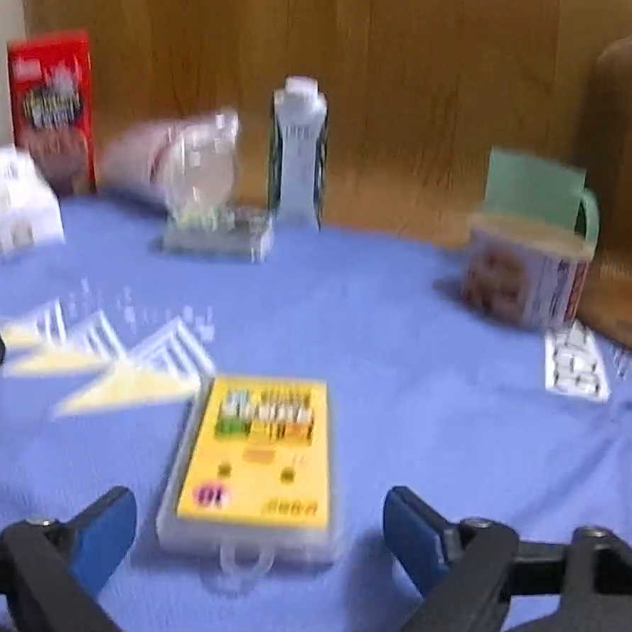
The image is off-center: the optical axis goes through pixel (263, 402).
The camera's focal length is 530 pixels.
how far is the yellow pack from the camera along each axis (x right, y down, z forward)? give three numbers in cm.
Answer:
-0.1, 2.7, 15.6
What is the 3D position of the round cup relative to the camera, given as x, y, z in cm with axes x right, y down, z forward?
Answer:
14.8, -5.2, 26.8
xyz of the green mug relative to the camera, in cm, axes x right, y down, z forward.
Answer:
20.7, -12.6, 31.9
